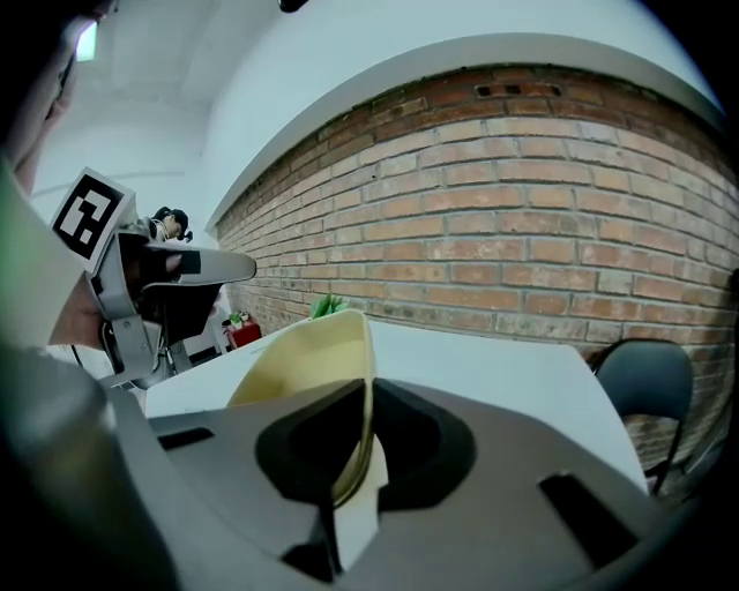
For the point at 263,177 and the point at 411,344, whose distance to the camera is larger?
point at 263,177

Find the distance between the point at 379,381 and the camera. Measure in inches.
4.0

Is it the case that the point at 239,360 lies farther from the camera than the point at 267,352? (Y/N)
Y.

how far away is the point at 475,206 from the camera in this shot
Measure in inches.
13.0

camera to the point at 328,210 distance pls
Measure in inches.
21.9

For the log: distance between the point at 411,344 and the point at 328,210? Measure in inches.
19.6

